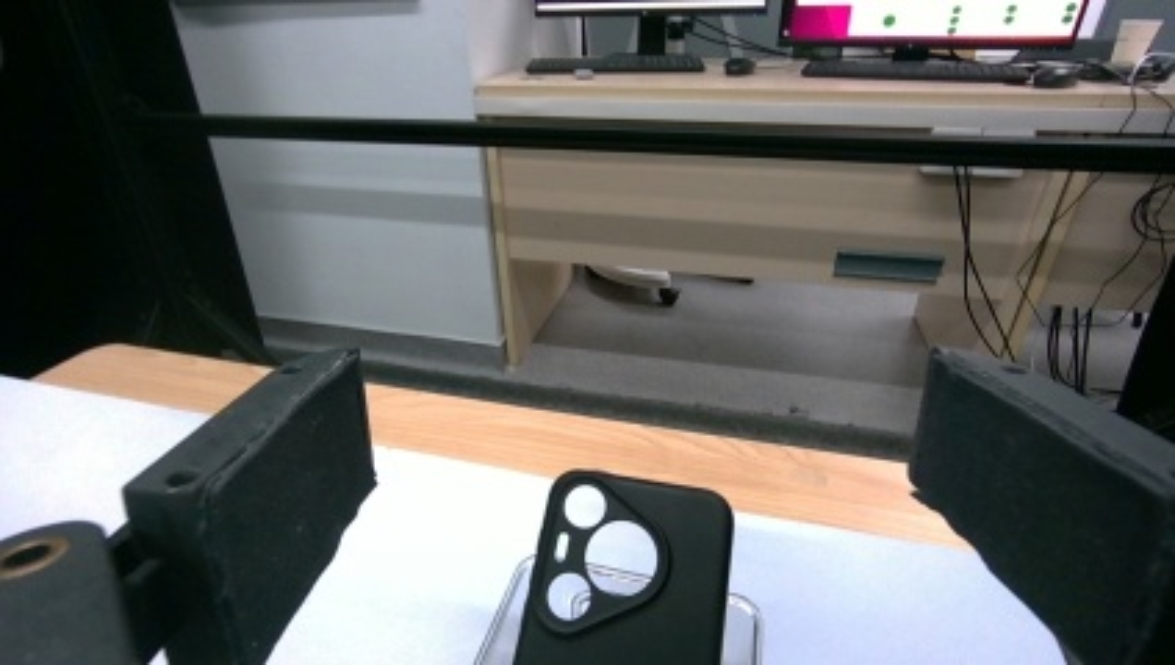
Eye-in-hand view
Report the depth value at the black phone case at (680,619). 0.226 meters, roughly.
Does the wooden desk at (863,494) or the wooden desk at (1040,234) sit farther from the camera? It's the wooden desk at (1040,234).
